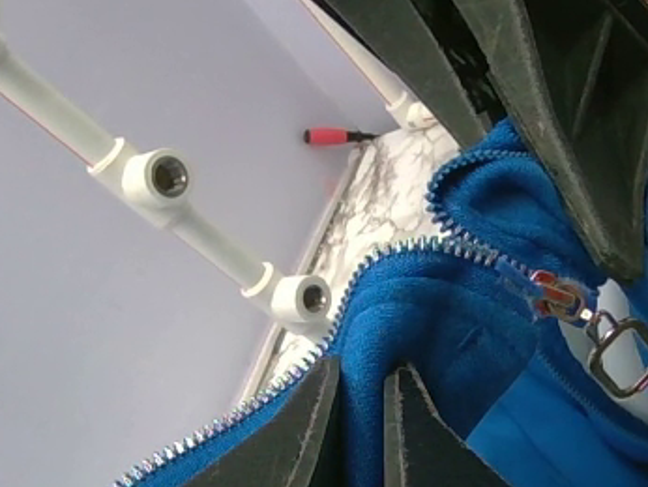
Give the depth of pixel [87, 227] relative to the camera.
0.761 m.
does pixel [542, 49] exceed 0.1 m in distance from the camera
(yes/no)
yes
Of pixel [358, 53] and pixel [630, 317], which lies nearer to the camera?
It's pixel [630, 317].
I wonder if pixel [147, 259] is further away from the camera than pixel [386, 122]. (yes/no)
no
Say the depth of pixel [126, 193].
Close to 0.519 m.
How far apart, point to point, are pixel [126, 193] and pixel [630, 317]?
Estimated: 0.408 m.
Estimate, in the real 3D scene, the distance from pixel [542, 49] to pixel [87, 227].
Roughly 0.639 m.
